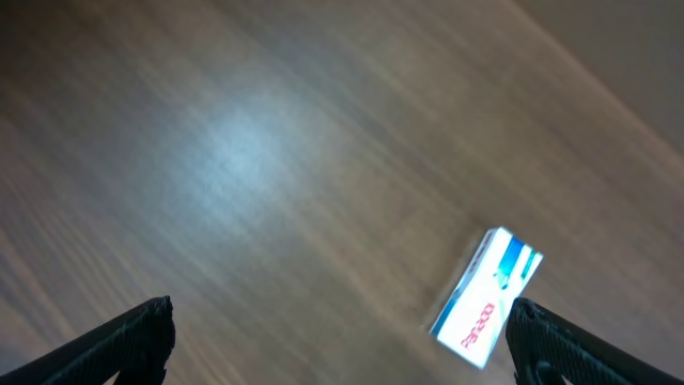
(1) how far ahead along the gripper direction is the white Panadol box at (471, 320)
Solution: 6.2 inches
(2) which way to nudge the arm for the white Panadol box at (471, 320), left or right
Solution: right
